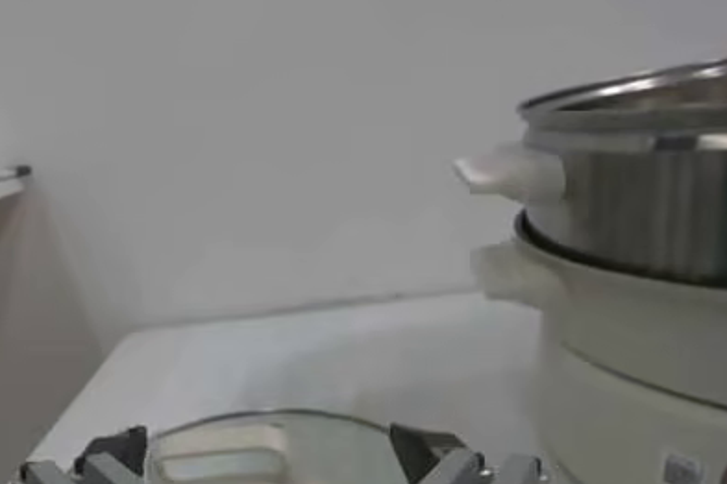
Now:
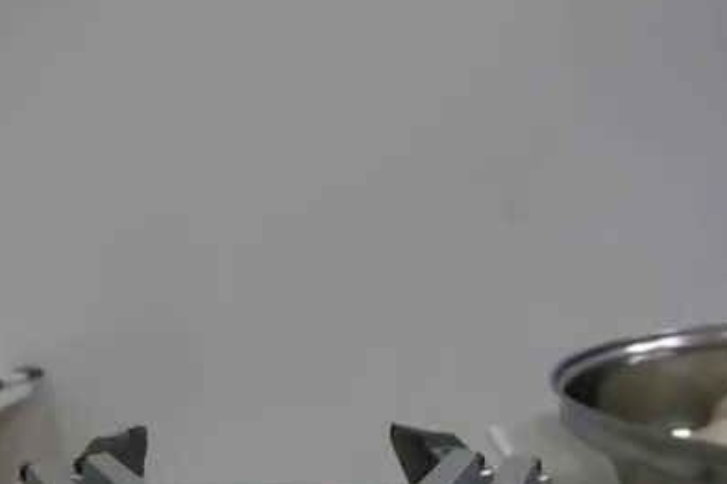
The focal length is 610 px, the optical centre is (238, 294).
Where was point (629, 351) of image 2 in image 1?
[599, 94]
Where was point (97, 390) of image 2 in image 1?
[84, 186]
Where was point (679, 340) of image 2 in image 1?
[651, 82]
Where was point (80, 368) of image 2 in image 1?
[66, 165]
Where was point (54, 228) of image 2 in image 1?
[26, 16]
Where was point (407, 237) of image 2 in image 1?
[393, 11]
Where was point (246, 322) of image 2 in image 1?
[229, 110]
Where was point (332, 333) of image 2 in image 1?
[314, 118]
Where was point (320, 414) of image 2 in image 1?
[303, 201]
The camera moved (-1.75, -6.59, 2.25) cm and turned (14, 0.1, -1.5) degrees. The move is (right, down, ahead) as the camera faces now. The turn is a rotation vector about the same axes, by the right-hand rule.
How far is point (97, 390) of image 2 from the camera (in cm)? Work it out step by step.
Match in image 1: (84, 186)
Lens distortion: small
Corrected for the turn = (84, 186) rotated by (-14, -0.1, 1.5) degrees = (86, 332)
Shift in y = 332 - 390 = -58 px
Pixels from centre = 332 - 294 = 38 px
Depth = (focal length * move down - pixels from centre * move ahead) / shift = (610 * (-6.59) - 38 * 2.25) / (-58) = (-4019.9 - 85.5) / (-58) = -4105.4 / (-58) = 70.8 cm
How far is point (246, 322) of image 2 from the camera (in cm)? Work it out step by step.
Match in image 1: (229, 110)
Lens distortion: small
Corrected for the turn = (229, 110) rotated by (-14, -0.1, 1.5) degrees = (231, 264)
Shift in y = 264 - 322 = -58 px
Pixels from centre = 264 - 294 = -30 px
Depth = (focal length * move down - pixels from centre * move ahead) / shift = (610 * (-6.59) - (-30) * 2.25) / (-58) = (-4019.9 - (-67.5)) / (-58) = -3952.4 / (-58) = 68.1 cm
